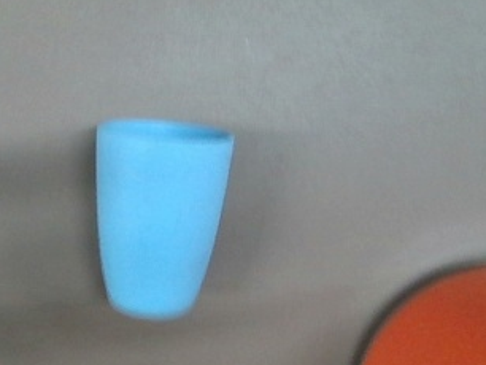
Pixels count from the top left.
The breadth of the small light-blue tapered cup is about three inches.
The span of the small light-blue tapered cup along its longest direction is five inches.
